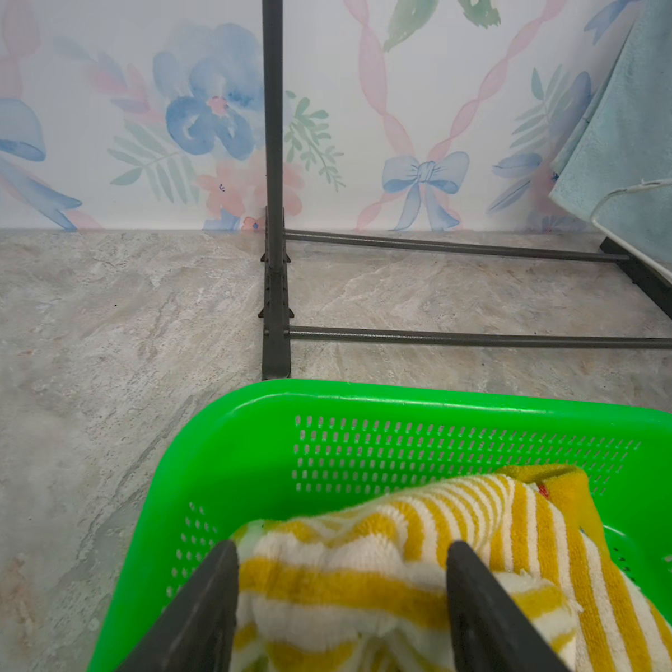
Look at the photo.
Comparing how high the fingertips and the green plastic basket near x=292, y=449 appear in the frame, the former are lower.
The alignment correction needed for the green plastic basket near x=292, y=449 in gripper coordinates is 1.5 inches left and 3.2 inches down.
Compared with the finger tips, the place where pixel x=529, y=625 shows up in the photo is lower.
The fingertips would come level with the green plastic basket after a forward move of 5.0 inches.
